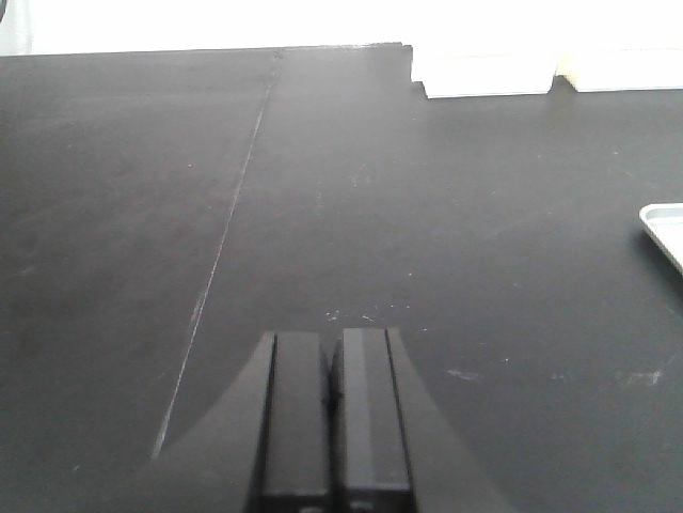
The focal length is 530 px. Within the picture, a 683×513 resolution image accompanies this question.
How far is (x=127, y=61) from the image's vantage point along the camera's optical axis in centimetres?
72.2

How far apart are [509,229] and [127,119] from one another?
411mm

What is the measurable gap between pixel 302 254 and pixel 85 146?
28.4 cm

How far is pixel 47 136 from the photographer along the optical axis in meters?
0.542

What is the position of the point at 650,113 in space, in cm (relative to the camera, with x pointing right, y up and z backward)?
(31.5, 11.9, -51.9)

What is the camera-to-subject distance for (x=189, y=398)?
0.907ft

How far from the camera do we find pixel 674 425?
250 mm

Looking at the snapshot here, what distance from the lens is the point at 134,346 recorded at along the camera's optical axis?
1.005ft

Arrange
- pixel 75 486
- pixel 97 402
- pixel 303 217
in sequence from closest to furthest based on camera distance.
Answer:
pixel 75 486 → pixel 97 402 → pixel 303 217

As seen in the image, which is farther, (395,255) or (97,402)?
(395,255)

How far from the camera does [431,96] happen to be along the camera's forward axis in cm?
57.6

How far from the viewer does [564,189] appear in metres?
0.417

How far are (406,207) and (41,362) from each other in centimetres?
26.4

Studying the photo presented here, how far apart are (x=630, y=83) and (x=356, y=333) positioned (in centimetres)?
58.0

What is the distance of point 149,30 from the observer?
0.743 metres

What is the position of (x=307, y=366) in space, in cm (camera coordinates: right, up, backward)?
(-0.4, -2.4, -9.8)

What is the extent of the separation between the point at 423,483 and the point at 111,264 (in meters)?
0.340

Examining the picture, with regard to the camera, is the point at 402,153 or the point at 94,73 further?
the point at 94,73

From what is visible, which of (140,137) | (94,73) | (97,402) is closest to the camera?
(97,402)

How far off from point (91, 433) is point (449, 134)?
0.389 meters

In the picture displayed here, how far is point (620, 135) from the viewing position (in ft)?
1.597

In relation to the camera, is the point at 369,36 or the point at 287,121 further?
the point at 369,36

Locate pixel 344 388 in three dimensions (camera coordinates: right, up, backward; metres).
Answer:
(0.003, -0.027, -0.092)
